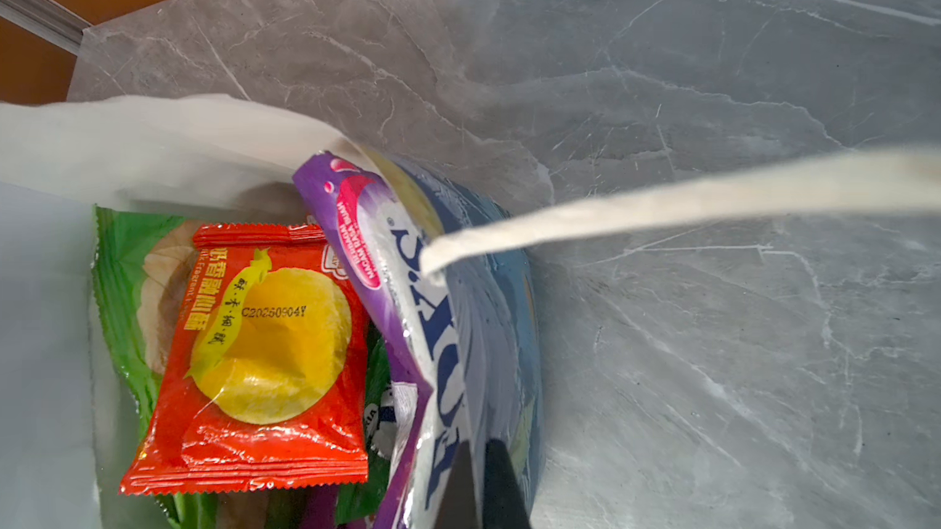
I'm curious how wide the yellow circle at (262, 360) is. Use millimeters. approximately 46 mm
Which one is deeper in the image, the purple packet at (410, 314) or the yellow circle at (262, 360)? the yellow circle
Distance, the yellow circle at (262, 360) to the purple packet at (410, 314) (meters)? approximately 0.085 m
